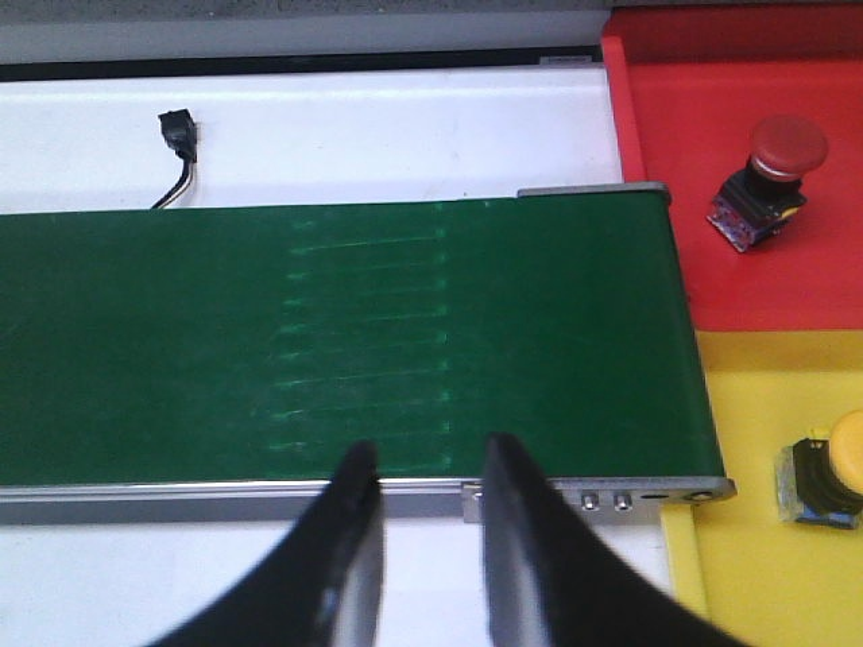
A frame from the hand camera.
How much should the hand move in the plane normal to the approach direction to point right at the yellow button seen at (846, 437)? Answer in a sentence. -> The in-plane displacement from the gripper axis to the yellow button seen at (846, 437) amounts to 16.8 centimeters right and 7.5 centimeters down.
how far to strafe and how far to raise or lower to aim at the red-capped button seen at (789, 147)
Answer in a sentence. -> That's 18.2 centimeters right and 2.7 centimeters up.
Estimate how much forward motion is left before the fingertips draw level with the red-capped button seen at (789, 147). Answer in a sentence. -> The red-capped button seen at (789, 147) is 25.7 centimeters ahead.
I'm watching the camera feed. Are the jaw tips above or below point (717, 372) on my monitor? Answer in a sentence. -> In the image, the jaw tips are below point (717, 372).
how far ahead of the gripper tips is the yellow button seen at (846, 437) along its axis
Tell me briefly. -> Something like 14.2 centimeters.
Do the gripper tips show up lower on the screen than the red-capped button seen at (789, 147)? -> Yes.
